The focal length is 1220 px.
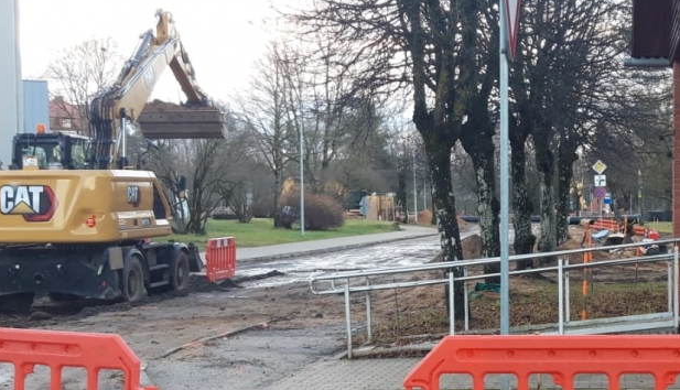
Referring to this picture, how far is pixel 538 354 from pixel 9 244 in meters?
16.1

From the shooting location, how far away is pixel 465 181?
183 ft

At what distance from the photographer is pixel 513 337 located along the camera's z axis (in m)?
6.06

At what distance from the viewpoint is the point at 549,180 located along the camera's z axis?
29.5m

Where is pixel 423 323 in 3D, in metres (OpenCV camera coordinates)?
(1.12, 1.72, 16.34)

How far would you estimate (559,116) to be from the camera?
81.2 feet

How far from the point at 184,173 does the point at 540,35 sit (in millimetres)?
40202

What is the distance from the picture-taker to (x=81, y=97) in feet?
274

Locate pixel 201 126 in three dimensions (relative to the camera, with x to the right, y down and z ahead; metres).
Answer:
(-2.85, -1.42, 26.45)

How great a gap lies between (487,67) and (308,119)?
40.4 metres

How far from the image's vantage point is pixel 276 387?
1217cm

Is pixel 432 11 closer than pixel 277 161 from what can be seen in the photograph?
Yes

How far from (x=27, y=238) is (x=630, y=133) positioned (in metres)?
15.8

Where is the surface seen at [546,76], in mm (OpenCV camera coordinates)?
(4011, -2322, 23659)

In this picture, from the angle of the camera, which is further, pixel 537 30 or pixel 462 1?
pixel 537 30

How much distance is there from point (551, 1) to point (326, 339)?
10540 mm

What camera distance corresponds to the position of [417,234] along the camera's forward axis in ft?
220

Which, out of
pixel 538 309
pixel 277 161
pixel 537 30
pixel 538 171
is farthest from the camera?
pixel 277 161

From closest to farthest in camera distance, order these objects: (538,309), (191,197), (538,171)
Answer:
(538,309) → (538,171) → (191,197)

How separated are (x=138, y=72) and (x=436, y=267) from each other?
1318cm

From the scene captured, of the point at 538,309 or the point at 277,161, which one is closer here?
the point at 538,309

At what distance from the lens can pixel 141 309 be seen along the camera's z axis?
849 inches

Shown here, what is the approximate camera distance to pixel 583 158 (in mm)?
38828
